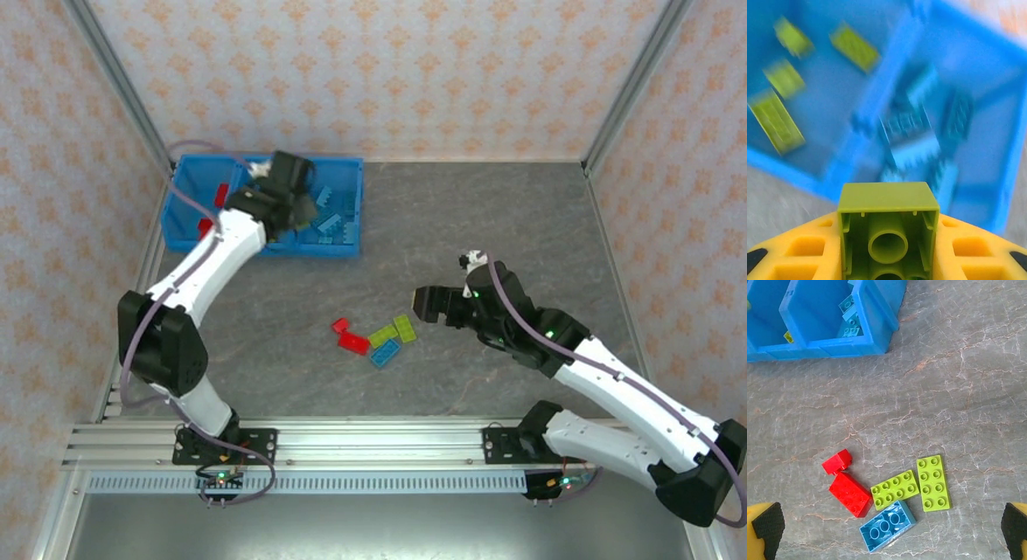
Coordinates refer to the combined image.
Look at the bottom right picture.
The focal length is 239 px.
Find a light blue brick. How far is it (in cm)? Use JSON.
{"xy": [887, 525], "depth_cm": 29.1}
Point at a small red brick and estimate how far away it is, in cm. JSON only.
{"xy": [837, 461], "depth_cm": 33.3}
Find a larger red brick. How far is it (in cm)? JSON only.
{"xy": [850, 493], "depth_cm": 32.2}
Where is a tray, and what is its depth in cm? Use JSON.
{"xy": [834, 346], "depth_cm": 38.1}
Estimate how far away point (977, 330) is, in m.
0.333
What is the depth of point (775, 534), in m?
0.089
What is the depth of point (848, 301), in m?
0.452
